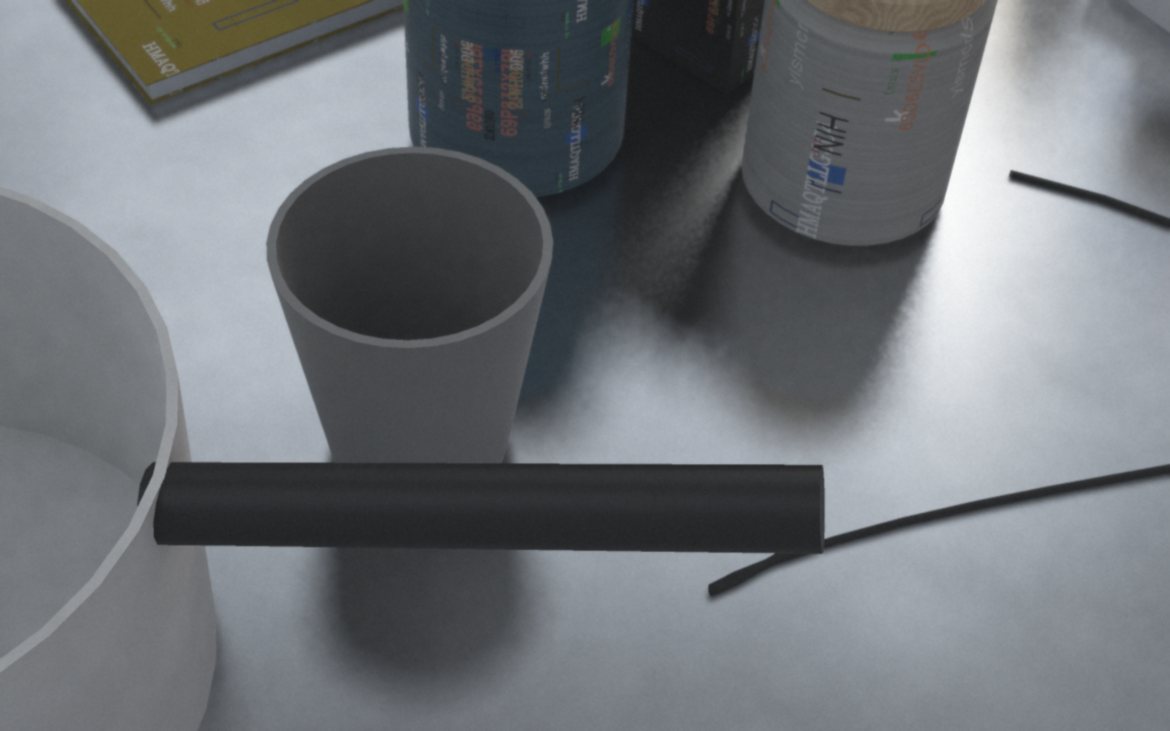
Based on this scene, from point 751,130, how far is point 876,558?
0.595 ft

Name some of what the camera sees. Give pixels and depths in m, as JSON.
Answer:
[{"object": "cup", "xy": [412, 280], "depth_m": 0.599}]

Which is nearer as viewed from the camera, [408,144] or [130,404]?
[130,404]

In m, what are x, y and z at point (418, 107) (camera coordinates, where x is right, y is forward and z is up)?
(-0.064, 0.677, 0.099)

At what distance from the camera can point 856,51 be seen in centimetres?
60.6

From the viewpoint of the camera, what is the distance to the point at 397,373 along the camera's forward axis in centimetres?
52.1

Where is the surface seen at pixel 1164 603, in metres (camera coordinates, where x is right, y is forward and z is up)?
(0.189, 0.577, -0.078)

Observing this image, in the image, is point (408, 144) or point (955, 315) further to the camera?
point (408, 144)

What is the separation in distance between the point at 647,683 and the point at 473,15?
0.789ft

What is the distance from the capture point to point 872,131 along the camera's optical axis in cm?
63.0

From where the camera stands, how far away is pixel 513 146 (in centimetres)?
66.3

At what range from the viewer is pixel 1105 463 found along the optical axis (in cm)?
61.5

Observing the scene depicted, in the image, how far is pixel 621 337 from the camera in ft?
2.114

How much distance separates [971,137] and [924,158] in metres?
0.089

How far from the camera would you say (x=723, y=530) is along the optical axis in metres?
0.421

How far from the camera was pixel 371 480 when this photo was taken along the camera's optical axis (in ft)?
1.442

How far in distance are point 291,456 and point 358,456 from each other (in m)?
0.042

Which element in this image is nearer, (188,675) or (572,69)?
(188,675)
